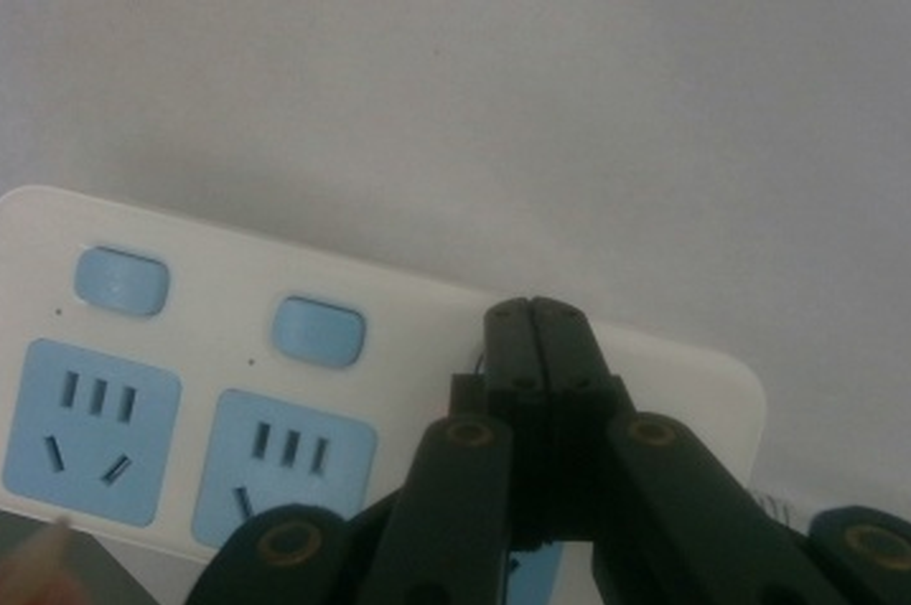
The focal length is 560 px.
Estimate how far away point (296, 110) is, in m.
0.139
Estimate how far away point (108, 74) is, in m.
0.140
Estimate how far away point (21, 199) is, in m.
0.114
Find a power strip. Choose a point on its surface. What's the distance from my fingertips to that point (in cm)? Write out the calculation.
Where the fingertips would meet: pixel (523, 337), depth ≈ 11.2 cm
Power strip: pixel (209, 364), depth ≈ 11.3 cm
Ahead = object depth - fingertip depth = 11.3 - 11.2 = 0.1 cm
Right of the fingertips ≈ -6.4 cm
Down from the fingertips ≈ 0.6 cm
Straight-line distance = √(ahead² + right² + down²) = √(0.1² + (-6.4)² + 0.6²) = 6.4 cm
